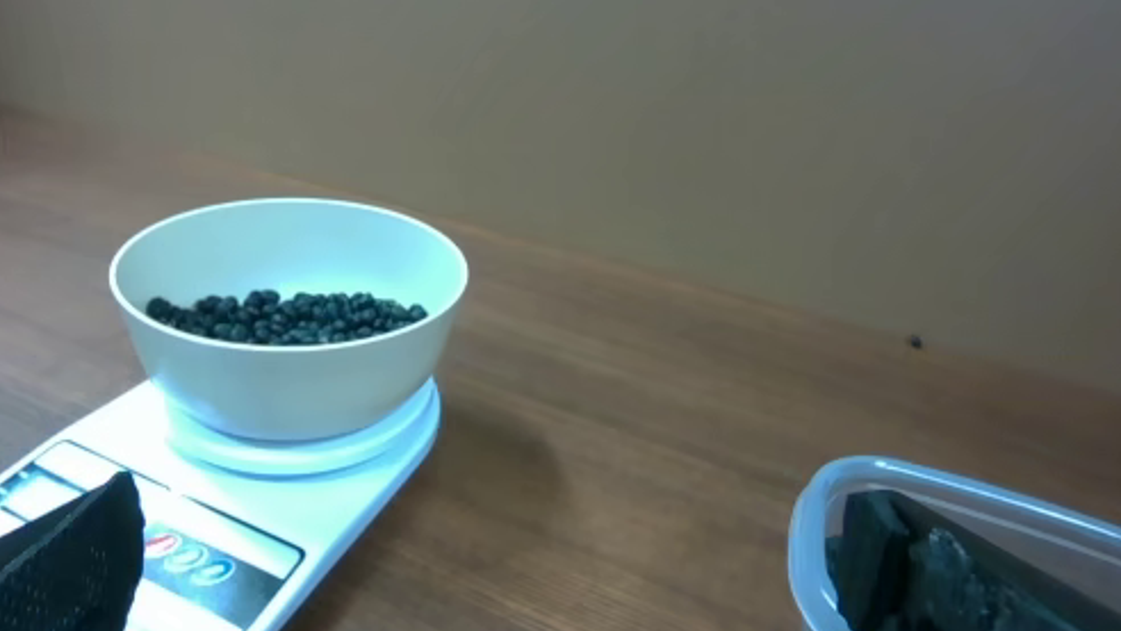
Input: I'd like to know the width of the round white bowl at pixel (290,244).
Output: 13.4 cm.
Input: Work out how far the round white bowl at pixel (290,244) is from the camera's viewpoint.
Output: 43.4 cm.
